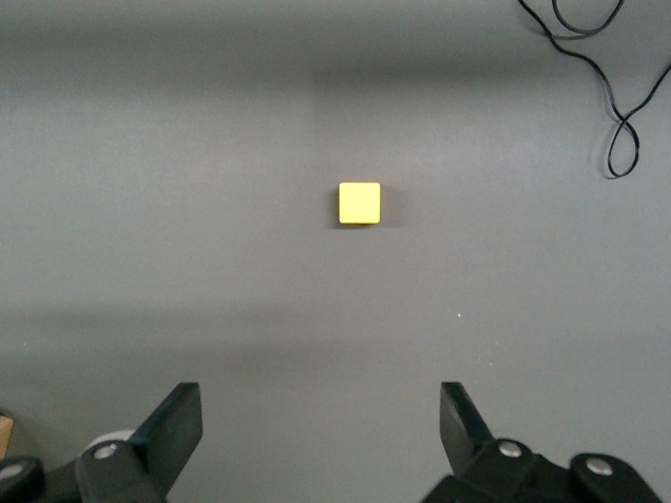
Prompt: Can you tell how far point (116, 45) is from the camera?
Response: About 54.3 centimetres

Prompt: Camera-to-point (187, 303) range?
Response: About 59.0 centimetres

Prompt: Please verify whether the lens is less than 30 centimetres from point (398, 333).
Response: No

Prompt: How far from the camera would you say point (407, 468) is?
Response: About 60.9 centimetres

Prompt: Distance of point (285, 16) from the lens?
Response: About 52.6 centimetres

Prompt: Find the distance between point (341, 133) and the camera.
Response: About 54.4 centimetres

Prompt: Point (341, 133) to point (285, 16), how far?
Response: About 16.5 centimetres

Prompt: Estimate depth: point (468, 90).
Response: About 52.8 centimetres

